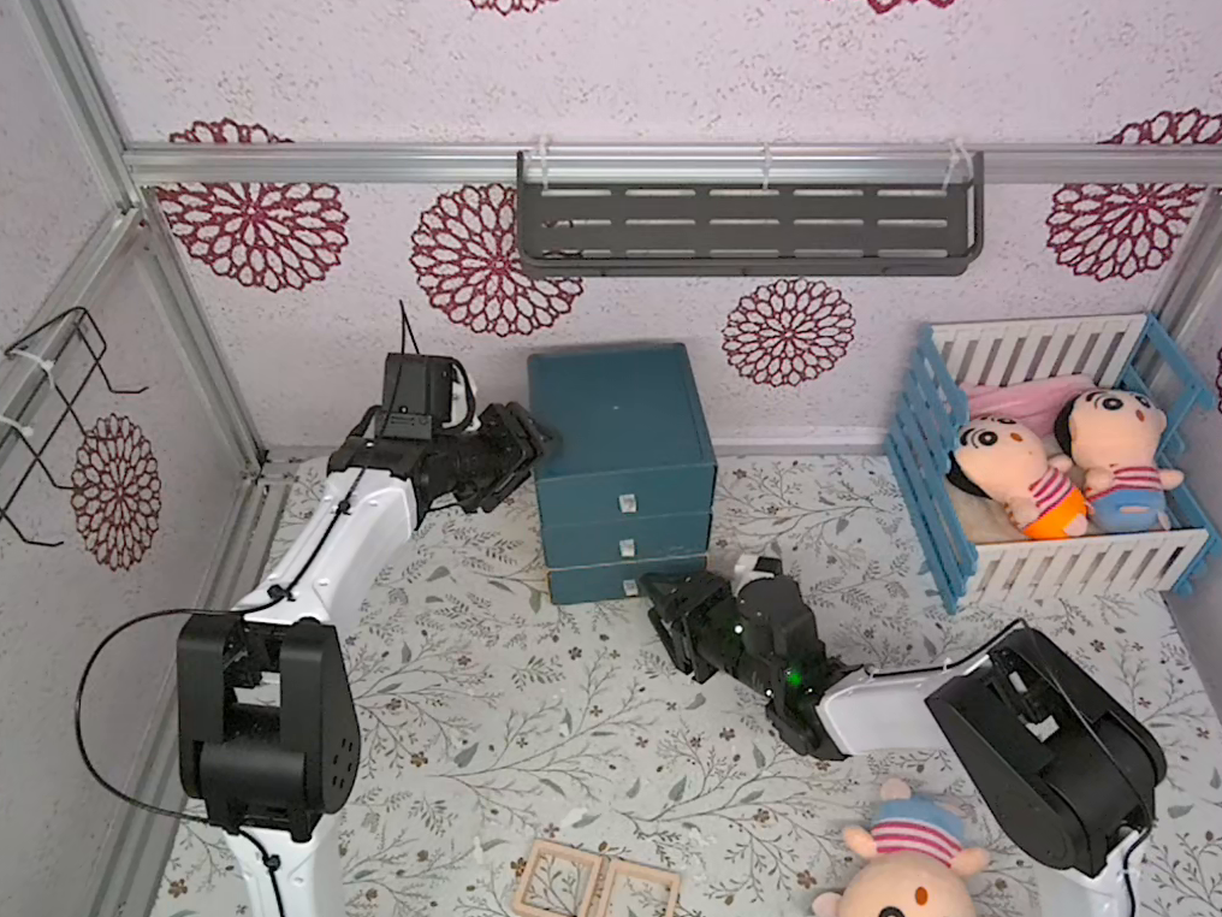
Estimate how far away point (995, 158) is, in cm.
93.9
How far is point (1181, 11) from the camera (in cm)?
85.9
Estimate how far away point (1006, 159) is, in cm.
94.1
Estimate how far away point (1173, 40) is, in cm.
88.4
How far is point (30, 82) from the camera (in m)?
0.84
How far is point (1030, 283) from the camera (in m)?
1.09
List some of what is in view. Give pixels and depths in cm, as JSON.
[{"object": "teal drawer cabinet", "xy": [629, 484], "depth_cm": 93.9}, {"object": "blue white toy crib", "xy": [1136, 351], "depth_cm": 114.0}, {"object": "plush doll blue pants", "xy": [1113, 436], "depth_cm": 103.9}, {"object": "pink crib blanket", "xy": [1039, 400], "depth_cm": 114.0}, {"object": "plush doll striped hat", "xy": [906, 912], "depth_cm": 76.3}, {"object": "plush doll orange pants", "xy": [1063, 516], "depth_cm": 103.6}]
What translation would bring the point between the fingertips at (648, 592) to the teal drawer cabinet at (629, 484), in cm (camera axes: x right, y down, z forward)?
-2.1, -11.5, -2.8
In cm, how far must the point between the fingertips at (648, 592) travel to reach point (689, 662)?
10.1
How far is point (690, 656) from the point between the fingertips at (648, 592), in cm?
10.2
